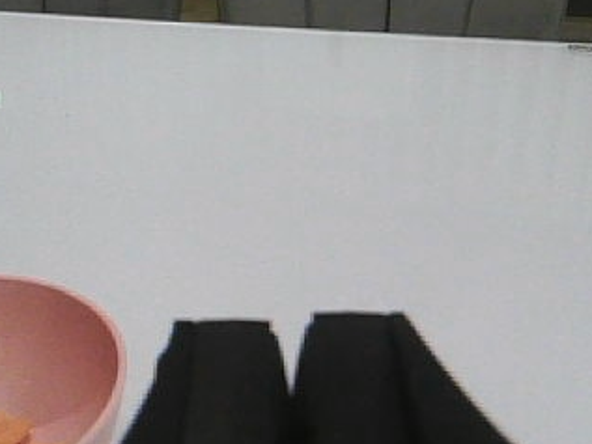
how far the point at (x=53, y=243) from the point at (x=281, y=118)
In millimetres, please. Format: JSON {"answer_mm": 234}
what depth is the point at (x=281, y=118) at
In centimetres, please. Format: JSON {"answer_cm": 69.5}
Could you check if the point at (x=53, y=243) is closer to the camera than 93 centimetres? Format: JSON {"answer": true}
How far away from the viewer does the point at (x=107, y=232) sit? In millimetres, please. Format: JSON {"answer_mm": 534}
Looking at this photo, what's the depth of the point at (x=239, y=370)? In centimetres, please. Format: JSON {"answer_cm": 10.3}
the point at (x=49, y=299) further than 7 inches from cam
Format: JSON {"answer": true}
